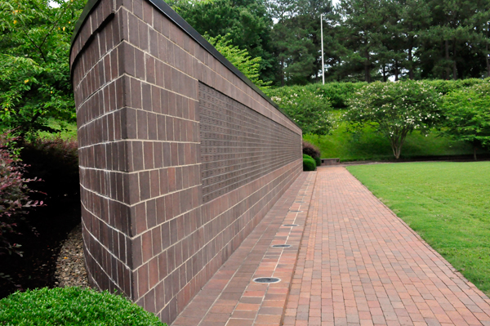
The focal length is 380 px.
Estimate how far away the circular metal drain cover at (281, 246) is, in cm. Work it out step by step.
Opposite edges: (271, 246), (290, 246)
True span ~ 28.4 cm
Span in the image = 290 - 271 = 19 px
Distance from the camera = focal length * true span / span in the image = 380 * 28.4 / 19 = 568.0 cm
